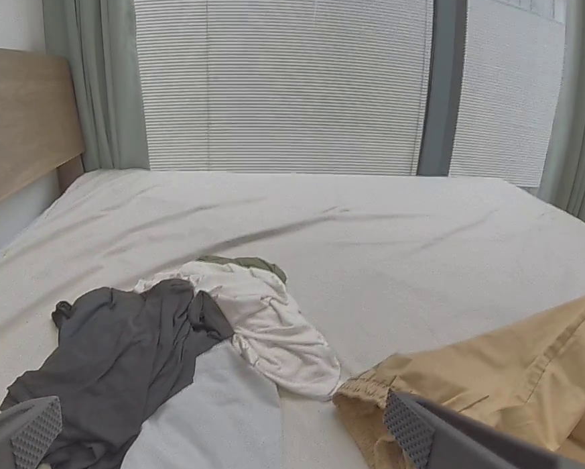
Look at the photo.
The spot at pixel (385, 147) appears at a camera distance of 1.69 m.
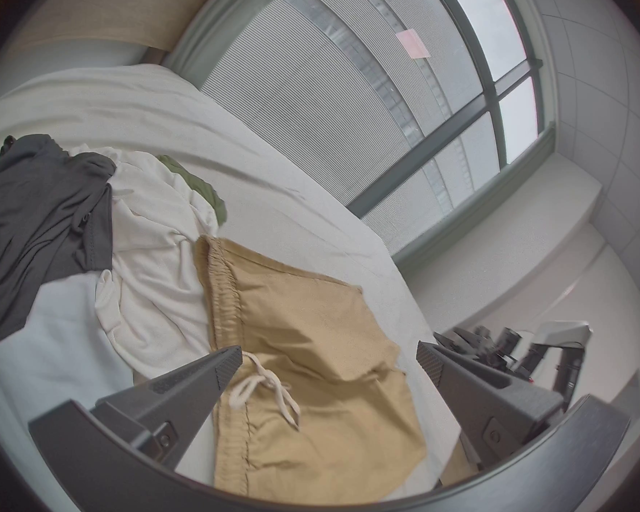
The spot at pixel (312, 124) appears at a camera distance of 1.03 m.
